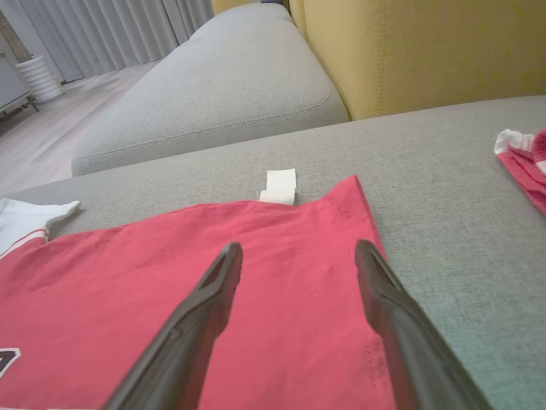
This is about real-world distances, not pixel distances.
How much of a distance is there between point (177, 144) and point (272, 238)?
1.332ft

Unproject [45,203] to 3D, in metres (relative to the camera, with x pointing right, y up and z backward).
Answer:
(-0.254, 0.001, -0.329)

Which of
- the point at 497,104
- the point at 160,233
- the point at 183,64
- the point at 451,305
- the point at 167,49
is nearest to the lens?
the point at 451,305

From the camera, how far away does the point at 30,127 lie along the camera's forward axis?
7.514 ft

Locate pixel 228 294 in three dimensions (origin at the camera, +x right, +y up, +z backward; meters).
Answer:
(-0.014, -0.028, -0.087)

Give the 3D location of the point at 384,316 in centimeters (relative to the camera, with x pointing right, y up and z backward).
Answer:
(3.1, -3.1, -7.4)

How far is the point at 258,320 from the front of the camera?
14.3cm

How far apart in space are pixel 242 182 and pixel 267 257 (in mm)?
102

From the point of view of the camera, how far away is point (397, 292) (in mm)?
77

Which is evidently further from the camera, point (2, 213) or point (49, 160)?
point (49, 160)

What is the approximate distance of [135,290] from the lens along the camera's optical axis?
178 millimetres

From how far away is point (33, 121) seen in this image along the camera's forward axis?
241.8 cm

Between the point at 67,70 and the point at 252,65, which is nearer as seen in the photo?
the point at 252,65

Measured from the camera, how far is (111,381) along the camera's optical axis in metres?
0.137

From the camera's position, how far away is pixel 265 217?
19.8 cm

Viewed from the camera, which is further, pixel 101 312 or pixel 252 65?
pixel 252 65

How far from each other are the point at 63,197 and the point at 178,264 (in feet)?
0.756

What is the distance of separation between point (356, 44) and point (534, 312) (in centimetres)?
45.3

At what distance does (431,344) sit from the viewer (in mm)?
61

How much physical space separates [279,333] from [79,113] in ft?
8.895

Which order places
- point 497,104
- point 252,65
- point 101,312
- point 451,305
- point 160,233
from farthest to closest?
point 252,65 → point 497,104 → point 160,233 → point 101,312 → point 451,305

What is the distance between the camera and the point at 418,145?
0.256 m

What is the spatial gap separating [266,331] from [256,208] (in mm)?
93
